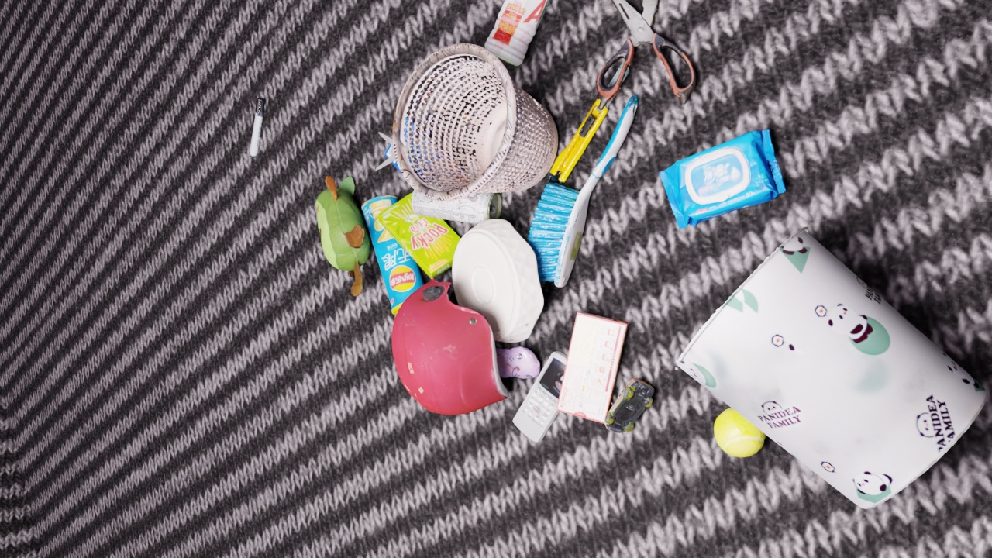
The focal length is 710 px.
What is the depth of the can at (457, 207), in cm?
120.2
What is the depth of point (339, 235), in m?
1.278
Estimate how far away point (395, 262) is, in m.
1.256
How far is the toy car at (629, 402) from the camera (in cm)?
104.6
